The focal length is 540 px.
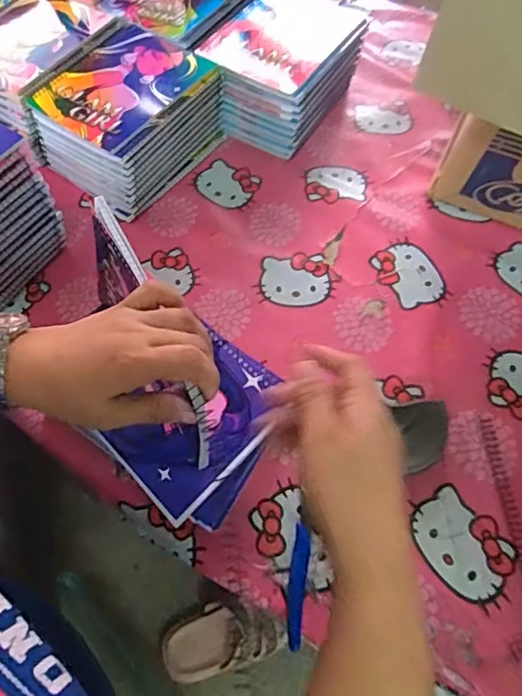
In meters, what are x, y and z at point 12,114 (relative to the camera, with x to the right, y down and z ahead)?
(-0.320, -0.301, 0.608)

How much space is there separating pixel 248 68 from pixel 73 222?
0.299 meters

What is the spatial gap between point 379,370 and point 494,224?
0.257 m

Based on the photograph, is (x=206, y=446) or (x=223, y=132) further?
(x=223, y=132)

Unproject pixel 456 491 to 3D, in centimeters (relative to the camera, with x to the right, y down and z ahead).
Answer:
(16.6, 11.8, 56.2)

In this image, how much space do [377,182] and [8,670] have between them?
2.116 ft

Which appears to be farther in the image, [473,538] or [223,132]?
[223,132]

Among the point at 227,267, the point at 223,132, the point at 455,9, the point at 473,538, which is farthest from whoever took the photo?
the point at 223,132

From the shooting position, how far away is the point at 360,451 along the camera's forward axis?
341 millimetres

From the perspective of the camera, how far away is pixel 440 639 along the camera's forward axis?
1.682ft

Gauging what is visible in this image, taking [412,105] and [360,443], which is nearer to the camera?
[360,443]

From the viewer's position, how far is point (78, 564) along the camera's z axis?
1.133 metres

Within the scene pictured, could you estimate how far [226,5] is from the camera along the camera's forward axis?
0.688m

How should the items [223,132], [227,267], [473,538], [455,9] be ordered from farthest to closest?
[223,132] > [227,267] > [473,538] > [455,9]

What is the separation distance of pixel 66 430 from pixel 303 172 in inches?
17.46

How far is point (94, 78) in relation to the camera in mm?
599

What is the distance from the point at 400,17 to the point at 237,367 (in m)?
0.709

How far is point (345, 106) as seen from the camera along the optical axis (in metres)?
0.775

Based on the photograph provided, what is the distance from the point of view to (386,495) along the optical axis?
330 millimetres

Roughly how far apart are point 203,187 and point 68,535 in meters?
0.808

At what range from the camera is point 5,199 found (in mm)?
496

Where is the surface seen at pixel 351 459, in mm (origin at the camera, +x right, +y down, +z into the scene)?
(46, 57, 338)

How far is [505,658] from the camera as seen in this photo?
1.667 ft
